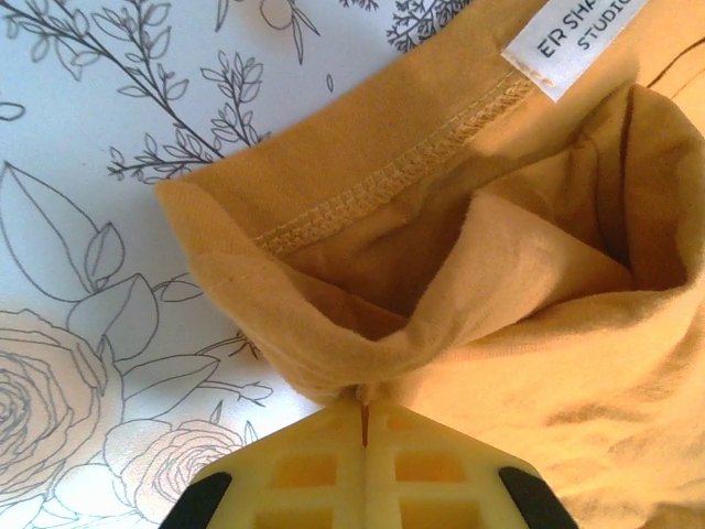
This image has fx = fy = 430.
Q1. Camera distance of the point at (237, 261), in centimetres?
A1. approximately 7.5 cm

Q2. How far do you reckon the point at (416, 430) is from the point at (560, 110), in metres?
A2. approximately 0.088 m

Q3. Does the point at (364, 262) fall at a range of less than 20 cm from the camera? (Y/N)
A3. Y

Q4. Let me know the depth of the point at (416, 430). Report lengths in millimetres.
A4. approximately 77 mm

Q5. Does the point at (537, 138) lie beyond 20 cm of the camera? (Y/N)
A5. N

